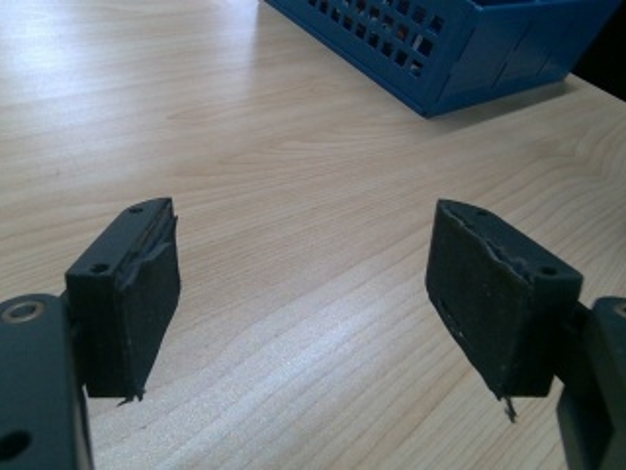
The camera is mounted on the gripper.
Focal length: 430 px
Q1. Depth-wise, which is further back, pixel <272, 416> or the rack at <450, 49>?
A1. the rack at <450, 49>

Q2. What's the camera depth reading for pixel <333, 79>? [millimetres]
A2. 375 mm

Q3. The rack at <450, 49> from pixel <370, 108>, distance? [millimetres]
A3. 72 mm

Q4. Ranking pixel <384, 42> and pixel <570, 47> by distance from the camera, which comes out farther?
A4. pixel <570, 47>

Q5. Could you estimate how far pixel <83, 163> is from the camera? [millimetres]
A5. 234 mm

